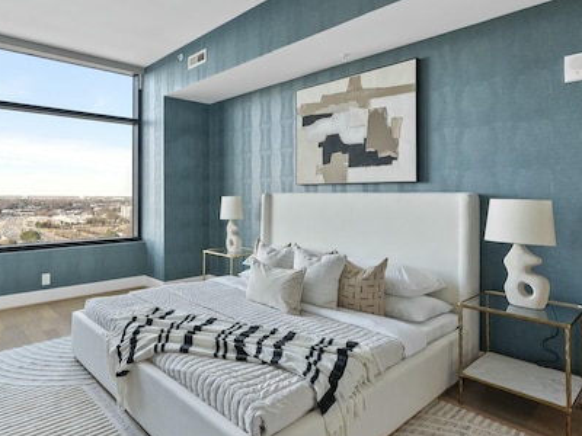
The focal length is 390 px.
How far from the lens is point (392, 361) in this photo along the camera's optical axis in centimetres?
228

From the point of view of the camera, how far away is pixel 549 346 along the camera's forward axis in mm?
2859

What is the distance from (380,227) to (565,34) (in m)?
1.68

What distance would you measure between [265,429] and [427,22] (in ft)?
9.02

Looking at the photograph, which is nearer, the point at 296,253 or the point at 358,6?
the point at 358,6

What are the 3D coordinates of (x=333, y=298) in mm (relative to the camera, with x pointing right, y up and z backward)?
(265, -544, -2827)

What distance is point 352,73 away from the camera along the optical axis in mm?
3577

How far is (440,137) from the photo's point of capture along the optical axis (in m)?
3.18

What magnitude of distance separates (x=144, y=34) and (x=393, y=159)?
9.05 ft

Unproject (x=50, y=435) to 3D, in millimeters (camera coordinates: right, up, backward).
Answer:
(-1267, -1141, -1941)

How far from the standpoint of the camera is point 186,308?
2.63 metres

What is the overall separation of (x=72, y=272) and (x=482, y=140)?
4.28 meters

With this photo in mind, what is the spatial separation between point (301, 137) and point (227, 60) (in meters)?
1.05

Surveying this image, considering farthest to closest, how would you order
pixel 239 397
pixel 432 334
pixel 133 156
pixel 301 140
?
1. pixel 133 156
2. pixel 301 140
3. pixel 432 334
4. pixel 239 397

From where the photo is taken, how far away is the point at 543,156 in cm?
279

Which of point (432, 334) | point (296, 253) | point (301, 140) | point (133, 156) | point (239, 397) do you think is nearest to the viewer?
point (239, 397)

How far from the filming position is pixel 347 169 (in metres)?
3.65

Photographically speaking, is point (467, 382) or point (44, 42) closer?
point (467, 382)

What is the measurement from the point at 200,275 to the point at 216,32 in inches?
117

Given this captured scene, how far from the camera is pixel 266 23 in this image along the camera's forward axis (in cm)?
330

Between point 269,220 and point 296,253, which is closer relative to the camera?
point 296,253

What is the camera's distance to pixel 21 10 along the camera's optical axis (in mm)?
3080

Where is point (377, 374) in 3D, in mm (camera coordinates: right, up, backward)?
(412, -785, -2158)
